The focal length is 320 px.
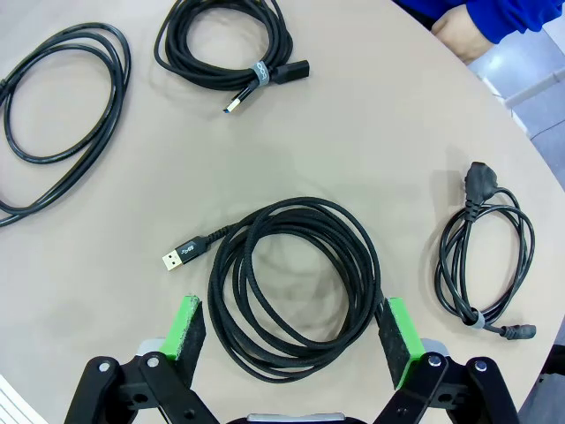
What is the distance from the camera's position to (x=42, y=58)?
0.766ft

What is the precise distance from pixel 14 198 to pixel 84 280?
4.31 inches

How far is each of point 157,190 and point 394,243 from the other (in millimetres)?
208

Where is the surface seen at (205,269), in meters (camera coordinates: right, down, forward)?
(-0.063, 0.042, 0.243)

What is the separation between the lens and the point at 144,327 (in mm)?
228

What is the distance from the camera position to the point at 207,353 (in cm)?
23.5

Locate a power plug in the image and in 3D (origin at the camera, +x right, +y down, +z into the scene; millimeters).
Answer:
[480, 184], at (186, -31, 263)

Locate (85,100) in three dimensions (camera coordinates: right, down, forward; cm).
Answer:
(-18.5, -10.7, 23.9)

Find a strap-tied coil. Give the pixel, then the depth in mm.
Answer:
(226, 41), 268 mm

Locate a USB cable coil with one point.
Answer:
[297, 283]

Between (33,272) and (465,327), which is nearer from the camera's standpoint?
(33,272)

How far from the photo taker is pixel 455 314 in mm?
272

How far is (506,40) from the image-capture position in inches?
61.00

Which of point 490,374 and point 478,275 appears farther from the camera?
point 478,275

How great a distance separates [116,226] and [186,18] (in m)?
0.20

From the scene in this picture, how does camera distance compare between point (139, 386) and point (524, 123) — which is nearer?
point (139, 386)

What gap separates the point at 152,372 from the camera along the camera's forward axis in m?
0.08

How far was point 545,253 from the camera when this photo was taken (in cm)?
31.2

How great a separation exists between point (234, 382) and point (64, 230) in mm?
192

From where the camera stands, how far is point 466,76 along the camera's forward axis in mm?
317
